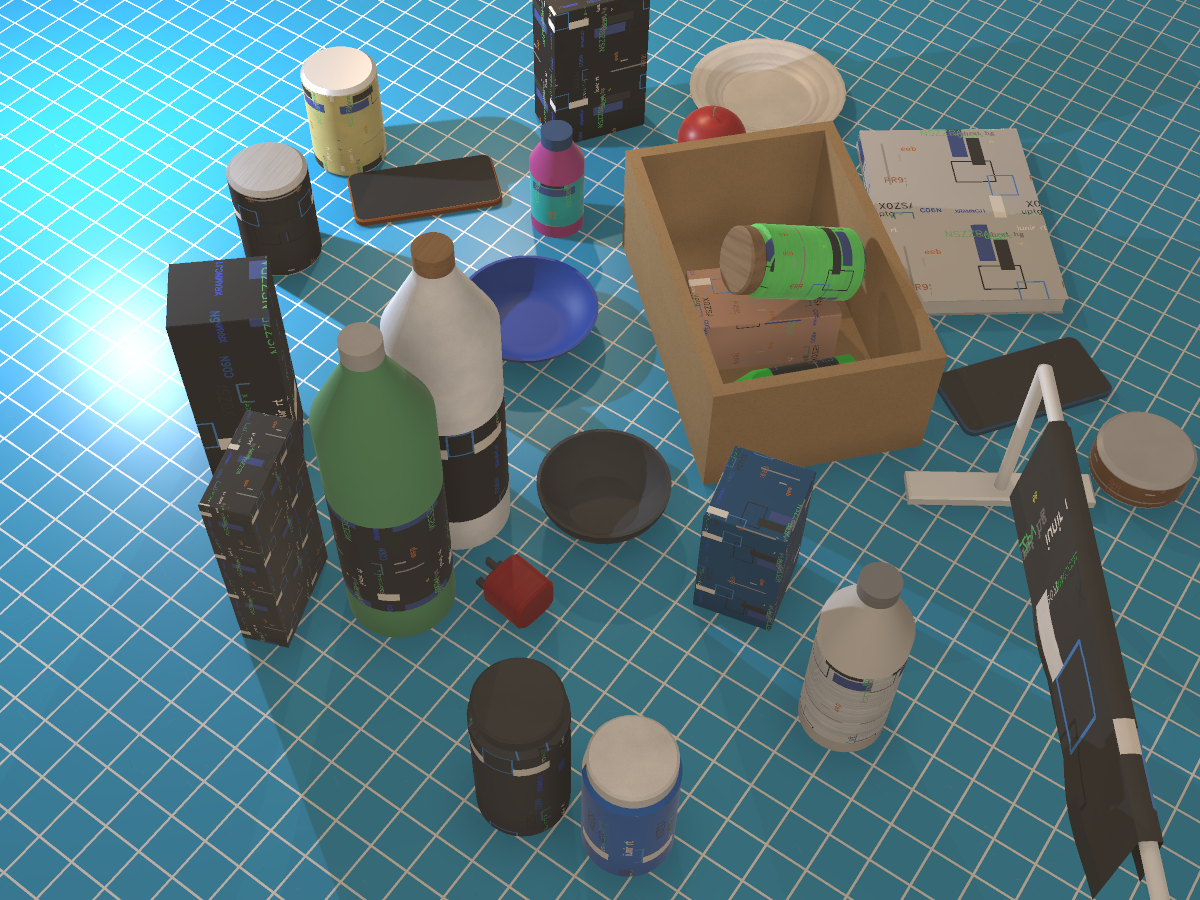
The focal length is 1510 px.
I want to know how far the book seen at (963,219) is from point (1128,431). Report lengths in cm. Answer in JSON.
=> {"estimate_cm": 29}
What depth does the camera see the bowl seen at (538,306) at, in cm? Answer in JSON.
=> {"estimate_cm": 143}
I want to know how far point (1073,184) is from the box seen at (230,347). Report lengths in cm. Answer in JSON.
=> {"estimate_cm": 88}
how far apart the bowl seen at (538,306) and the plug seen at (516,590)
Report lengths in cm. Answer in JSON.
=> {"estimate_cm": 34}
